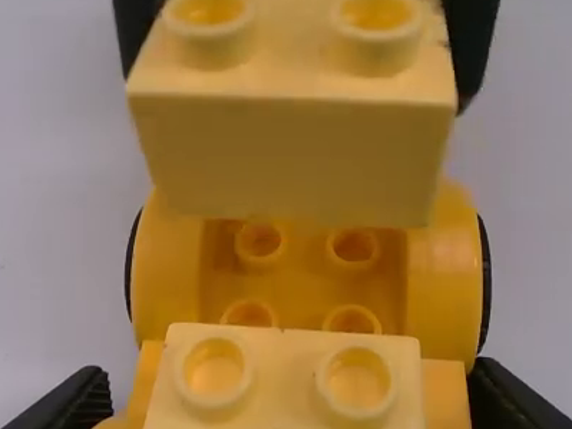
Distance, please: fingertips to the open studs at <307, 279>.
2.1cm
